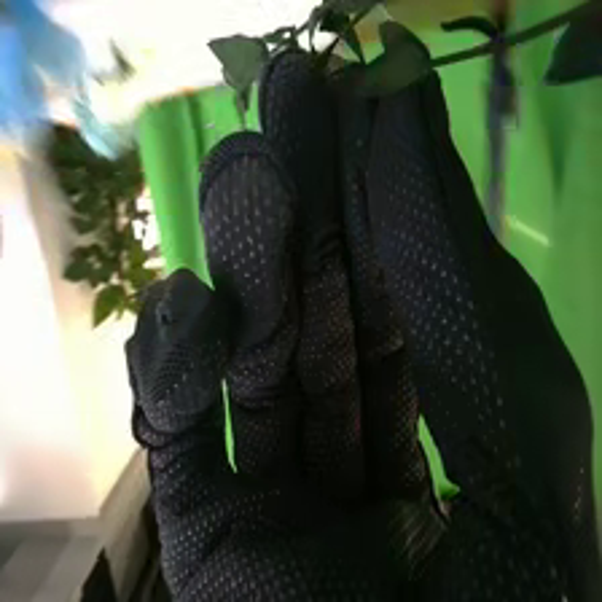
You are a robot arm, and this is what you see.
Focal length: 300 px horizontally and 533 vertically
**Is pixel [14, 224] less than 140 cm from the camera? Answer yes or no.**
no

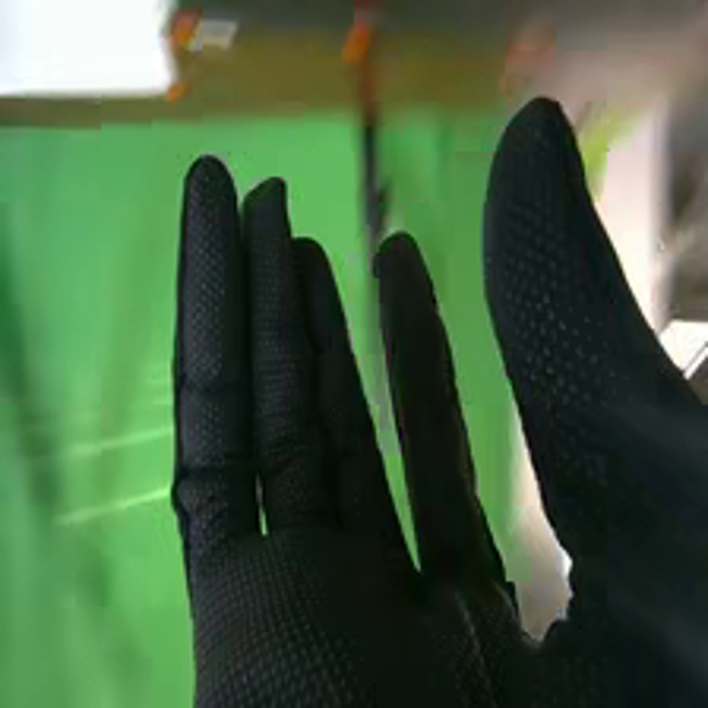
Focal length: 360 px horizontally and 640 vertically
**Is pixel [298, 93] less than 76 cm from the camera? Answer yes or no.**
yes

